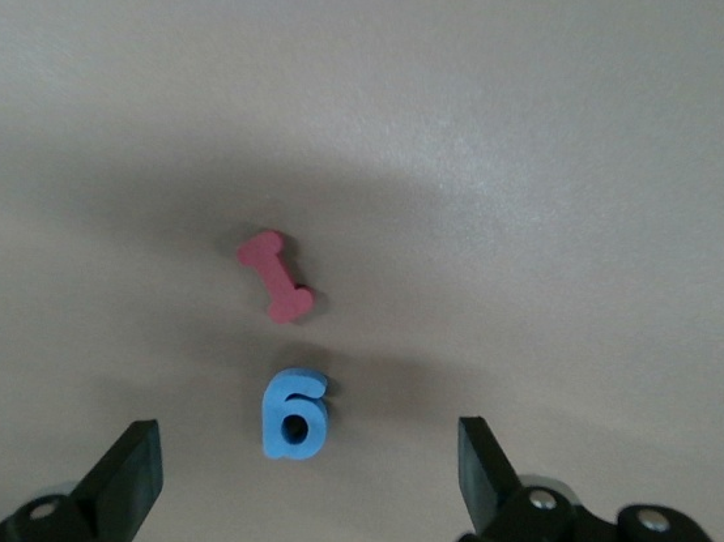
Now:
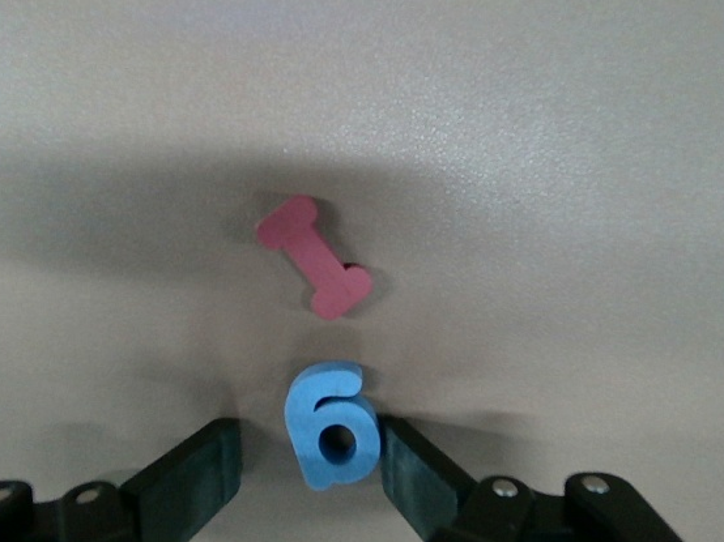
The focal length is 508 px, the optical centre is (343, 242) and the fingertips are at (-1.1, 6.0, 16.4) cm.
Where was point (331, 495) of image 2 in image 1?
[279, 464]
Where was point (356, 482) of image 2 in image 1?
[301, 459]
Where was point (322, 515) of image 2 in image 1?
[269, 475]
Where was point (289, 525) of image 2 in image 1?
[241, 477]
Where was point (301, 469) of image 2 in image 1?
[263, 440]
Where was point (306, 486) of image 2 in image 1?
[262, 454]
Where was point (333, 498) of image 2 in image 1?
[281, 466]
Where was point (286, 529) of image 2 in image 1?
[238, 480]
